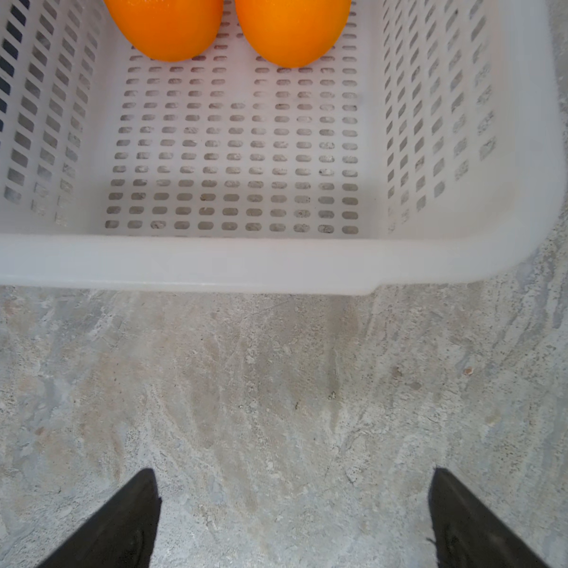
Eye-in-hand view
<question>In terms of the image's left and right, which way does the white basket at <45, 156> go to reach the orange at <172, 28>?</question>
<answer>right</answer>
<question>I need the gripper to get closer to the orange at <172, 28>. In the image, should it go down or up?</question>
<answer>up</answer>
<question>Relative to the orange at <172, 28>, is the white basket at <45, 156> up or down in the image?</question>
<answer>down</answer>
